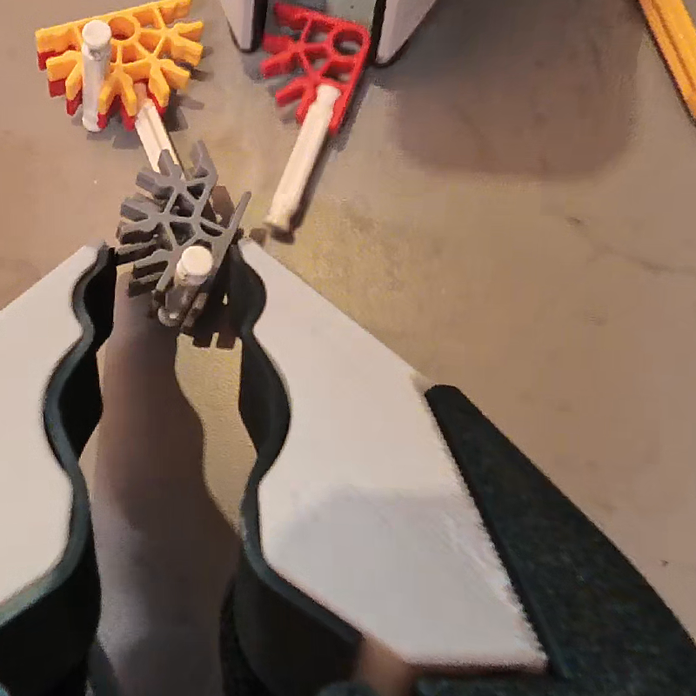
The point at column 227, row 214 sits 15.8 centimeters from the camera.
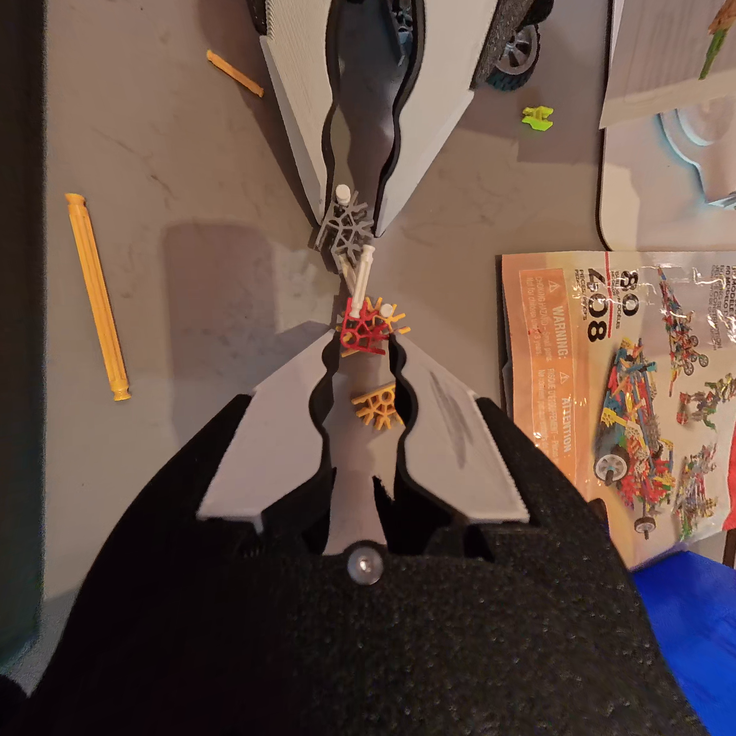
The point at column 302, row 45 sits 9.9 centimeters from the camera.
